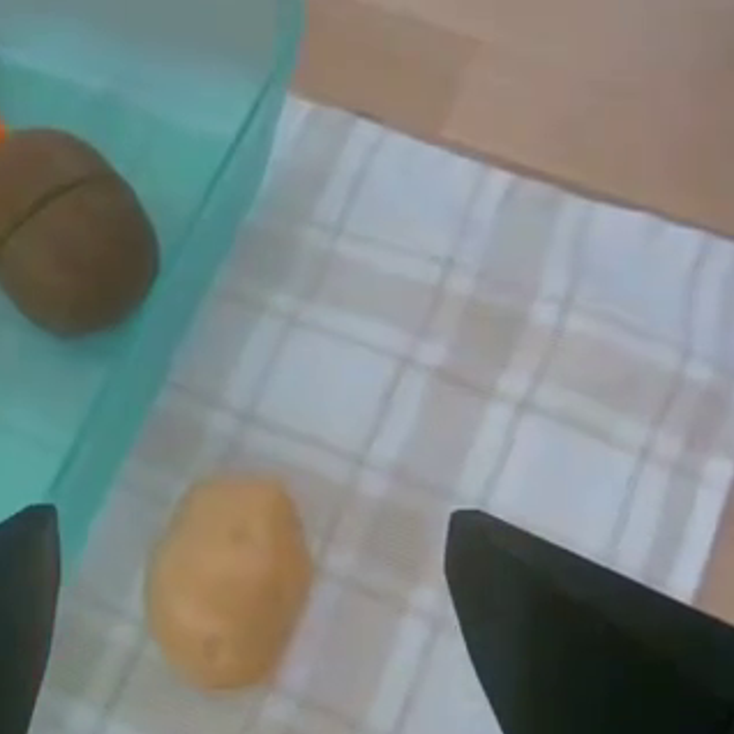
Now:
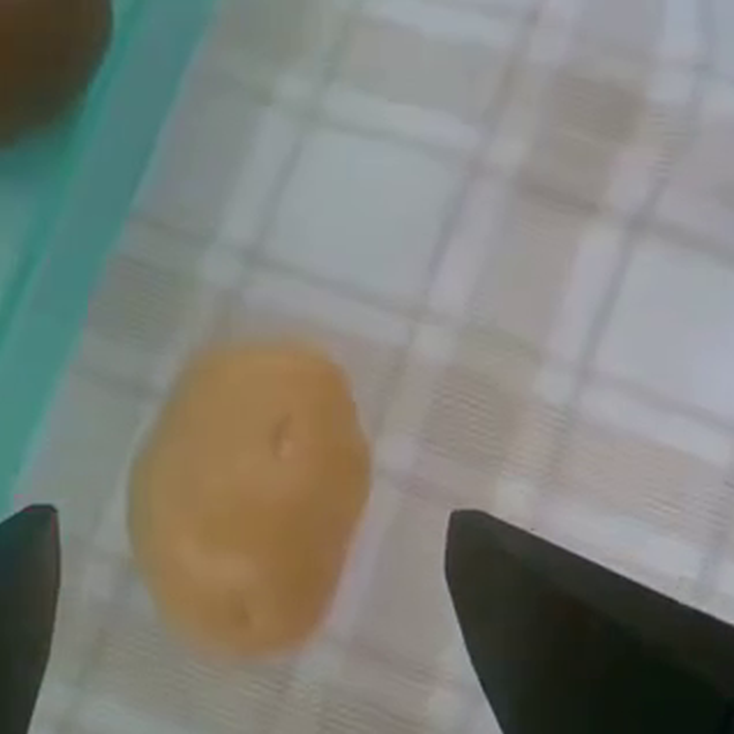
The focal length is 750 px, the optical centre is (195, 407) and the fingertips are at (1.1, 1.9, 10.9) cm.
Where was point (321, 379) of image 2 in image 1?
[277, 501]
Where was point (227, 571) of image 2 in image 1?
[205, 624]
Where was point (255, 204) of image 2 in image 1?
[251, 380]
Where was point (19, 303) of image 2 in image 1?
[88, 434]
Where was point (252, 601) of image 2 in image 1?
[219, 645]
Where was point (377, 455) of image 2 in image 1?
[325, 560]
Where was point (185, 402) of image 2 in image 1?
[186, 509]
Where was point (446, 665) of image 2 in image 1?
[369, 719]
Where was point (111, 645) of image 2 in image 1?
[130, 683]
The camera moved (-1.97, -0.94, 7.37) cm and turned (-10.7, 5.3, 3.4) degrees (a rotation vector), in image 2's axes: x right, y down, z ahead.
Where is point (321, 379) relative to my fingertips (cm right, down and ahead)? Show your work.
Same point in image 1: (277, 501)
Lens distortion: small
Corrected for the turn = (277, 501) rotated by (10.7, -5.3, -3.4) degrees = (208, 357)
Disparity in x = 208 − 321 = -113 px
Pixels from centre = 208 − 195 = 13 px
Depth = (focal length × move right − pixels from centre × move ahead) ÷ disparity = (750 × (-1.97) − 13 × 7.37) ÷ (-113) = (-1477.5 − 95.81) ÷ (-113) = -1573.31 ÷ (-113) = 13.9 cm
Right of the camera = (x − centre x) × depth ÷ focal length = (321 − 195) × 13.9 ÷ 750 = 2.3 cm
Down from the camera = (y − centre y) × depth ÷ focal length = (379 − 407) × 13.9 ÷ 750 = -0.5 cm
Offset = (right, down, depth) − fingertips = (2.3, -0.5, 13.9) − (1.1, 1.9, 10.9) = (1.2, -2.4, 3.0) cm
Would the fingertips close on that exact spot? no
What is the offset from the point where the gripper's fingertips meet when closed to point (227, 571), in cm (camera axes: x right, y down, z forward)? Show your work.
Same point in image 1: (205, 624)
Lens distortion: small
Corrected for the turn = (205, 624) rotated by (10.7, -5.3, -3.4) degrees = (145, 480)
Disparity in y = 480 − 571 = -91 px
Pixels from centre = 480 − 407 = 73 px
Depth = (focal length × move down − pixels from centre × move ahead) ÷ disparity = (750 × (-0.94) − 73 × 7.37) ÷ (-91) = (-705 − 538.01) ÷ (-91) = -1243.01 ÷ (-91) = 13.7 cm
Right of the camera = (x − centre x) × depth ÷ focal length = (227 − 195) × 13.7 ÷ 750 = 0.6 cm
Down from the camera = (y − centre y) × depth ÷ focal length = (571 − 407) × 13.7 ÷ 750 = 3.0 cm
Offset = (right, down, depth) − fingertips = (0.6, 3.0, 13.7) − (1.1, 1.9, 10.9) = (-0.5, 1.1, 2.8) cm
Would the fingertips close on that exact spot? no
